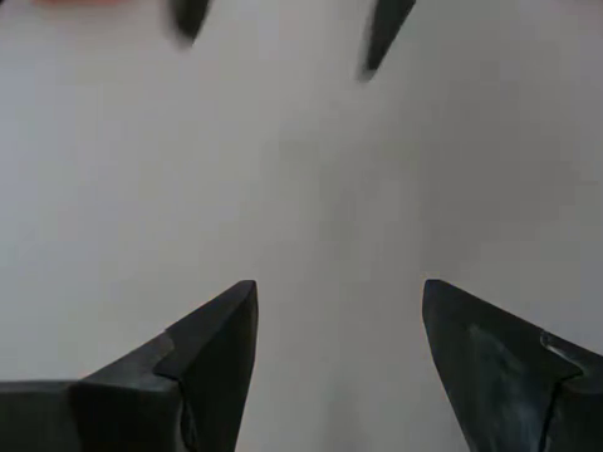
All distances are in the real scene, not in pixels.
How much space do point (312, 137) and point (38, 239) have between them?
0.593 feet

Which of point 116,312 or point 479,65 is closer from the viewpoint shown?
point 116,312

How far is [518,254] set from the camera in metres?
0.212

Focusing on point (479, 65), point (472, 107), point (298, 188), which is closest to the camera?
point (298, 188)

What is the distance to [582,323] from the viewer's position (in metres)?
0.190

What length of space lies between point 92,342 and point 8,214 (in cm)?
11.6

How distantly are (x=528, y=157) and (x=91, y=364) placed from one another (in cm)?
27.0

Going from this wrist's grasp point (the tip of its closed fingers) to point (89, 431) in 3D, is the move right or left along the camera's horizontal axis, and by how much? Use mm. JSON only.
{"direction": "left", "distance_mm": 30}

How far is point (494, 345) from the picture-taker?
0.072 metres

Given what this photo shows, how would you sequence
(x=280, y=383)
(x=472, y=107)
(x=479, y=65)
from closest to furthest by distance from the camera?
(x=280, y=383), (x=472, y=107), (x=479, y=65)

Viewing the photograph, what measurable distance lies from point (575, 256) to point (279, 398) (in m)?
0.166

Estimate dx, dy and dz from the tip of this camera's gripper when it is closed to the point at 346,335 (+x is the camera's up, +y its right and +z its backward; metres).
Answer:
(-0.033, 0.011, -0.087)

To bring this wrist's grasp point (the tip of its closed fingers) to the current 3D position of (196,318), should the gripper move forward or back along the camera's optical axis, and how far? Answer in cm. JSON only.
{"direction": "back", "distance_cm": 2.7}

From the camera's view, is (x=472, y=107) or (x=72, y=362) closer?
(x=72, y=362)

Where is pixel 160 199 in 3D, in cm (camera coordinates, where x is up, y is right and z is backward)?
(1.7, -8.8, -25.3)

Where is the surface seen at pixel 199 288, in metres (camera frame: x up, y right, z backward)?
(-0.033, -0.054, -0.217)

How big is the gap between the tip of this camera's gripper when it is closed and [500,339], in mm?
46

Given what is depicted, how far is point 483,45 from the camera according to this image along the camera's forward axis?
311 millimetres

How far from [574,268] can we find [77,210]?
0.285 m

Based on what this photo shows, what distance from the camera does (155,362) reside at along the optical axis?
64 mm

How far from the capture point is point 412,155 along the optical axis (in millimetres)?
255

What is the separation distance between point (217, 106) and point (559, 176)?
0.228 meters

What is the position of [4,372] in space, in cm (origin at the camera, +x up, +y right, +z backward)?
(-7.3, -14.7, -19.9)

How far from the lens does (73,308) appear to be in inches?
8.51

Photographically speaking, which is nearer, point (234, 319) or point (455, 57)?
point (234, 319)

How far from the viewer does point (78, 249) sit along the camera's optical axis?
0.237 m

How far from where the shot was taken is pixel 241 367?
89mm
